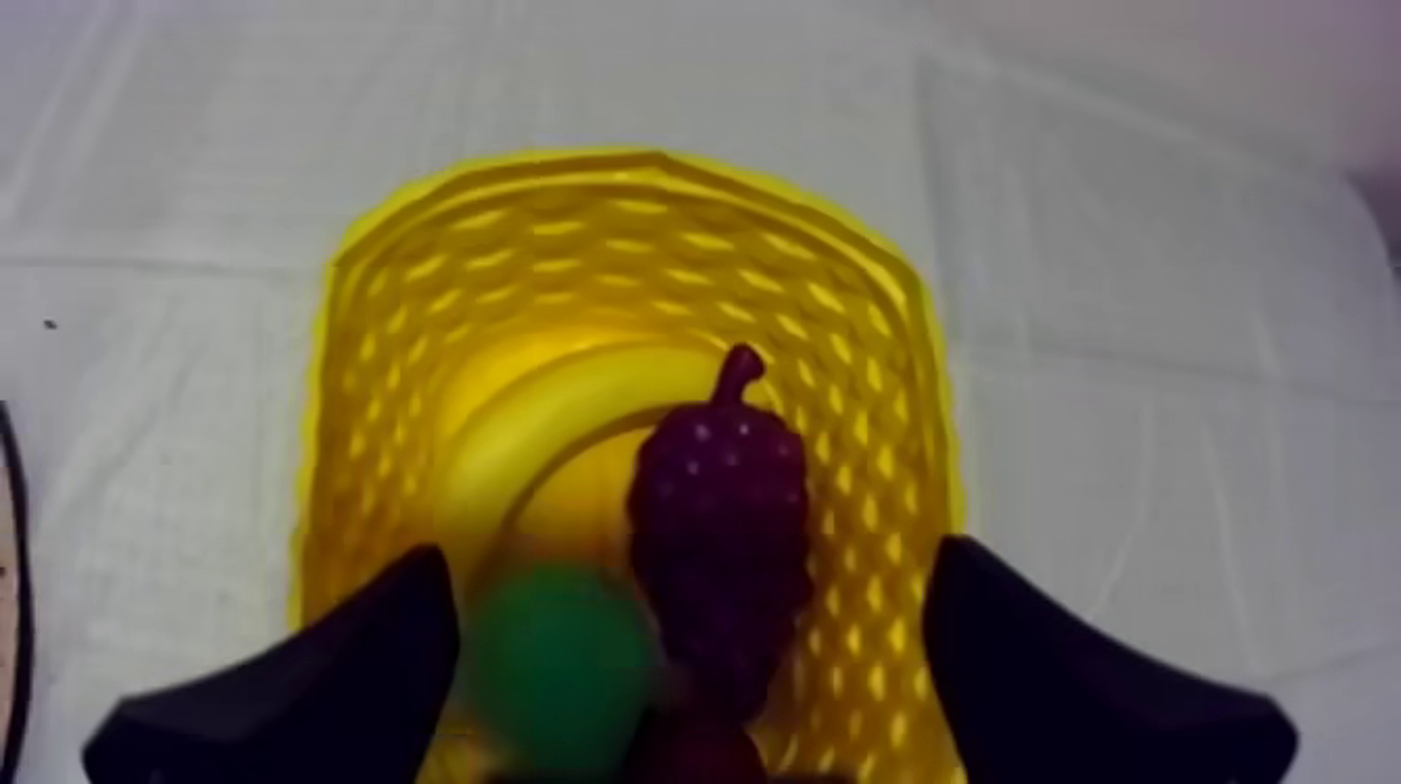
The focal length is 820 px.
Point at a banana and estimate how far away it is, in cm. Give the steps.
Pixel: (609, 384)
Opposite edges: (434, 530), (662, 345)
Span in the image = sqrt((662 - 434)^2 + (530 - 345)^2) = 294 px
Physical span ≈ 10.1 cm
Distance from the camera = focal length * physical span / span in the image = 820 * 10.1 / 294 = 28.2 cm
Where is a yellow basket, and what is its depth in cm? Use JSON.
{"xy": [547, 255], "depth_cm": 26.5}
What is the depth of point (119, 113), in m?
0.298
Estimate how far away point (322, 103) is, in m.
0.323
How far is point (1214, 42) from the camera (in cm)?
42.3
